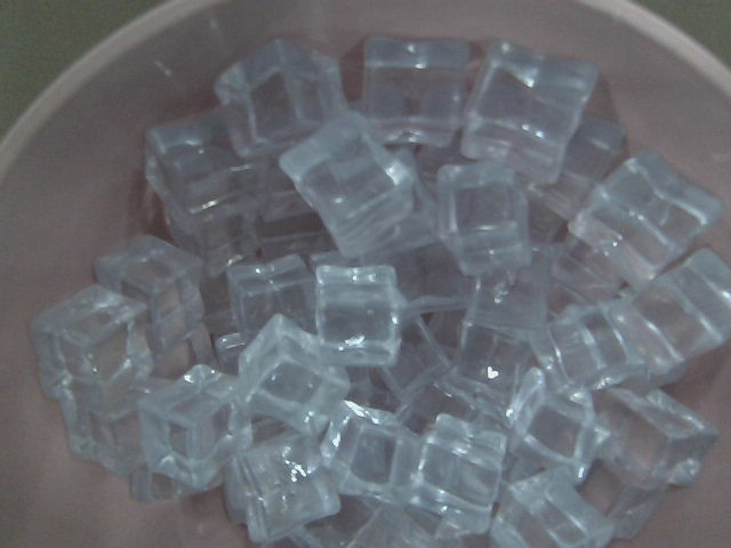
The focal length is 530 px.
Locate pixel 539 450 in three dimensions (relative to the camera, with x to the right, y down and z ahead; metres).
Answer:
(0.054, 0.054, 0.165)

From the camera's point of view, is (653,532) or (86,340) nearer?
(86,340)

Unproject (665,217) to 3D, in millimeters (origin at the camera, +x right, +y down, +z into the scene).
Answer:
(77, -15, 136)

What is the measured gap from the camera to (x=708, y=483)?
15.7cm

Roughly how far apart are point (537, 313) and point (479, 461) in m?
0.05

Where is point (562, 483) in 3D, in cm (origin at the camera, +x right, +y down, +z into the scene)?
(6.0, 6.3, 16.3)

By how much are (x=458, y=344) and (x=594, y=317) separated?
4.1 centimetres

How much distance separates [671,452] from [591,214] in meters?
0.07

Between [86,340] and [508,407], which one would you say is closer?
[86,340]

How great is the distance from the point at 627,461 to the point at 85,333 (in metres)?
0.16

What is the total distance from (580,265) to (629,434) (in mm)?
53

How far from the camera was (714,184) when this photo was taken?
130 mm

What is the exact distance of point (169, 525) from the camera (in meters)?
0.18

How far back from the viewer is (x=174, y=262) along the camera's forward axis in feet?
0.51

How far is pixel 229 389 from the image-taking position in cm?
15.3

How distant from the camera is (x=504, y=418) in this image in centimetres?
17.1

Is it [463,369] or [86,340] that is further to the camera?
[463,369]

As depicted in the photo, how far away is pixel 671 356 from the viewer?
14.2 centimetres

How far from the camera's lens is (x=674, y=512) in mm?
163

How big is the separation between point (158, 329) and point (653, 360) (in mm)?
141

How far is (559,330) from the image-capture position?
158 millimetres
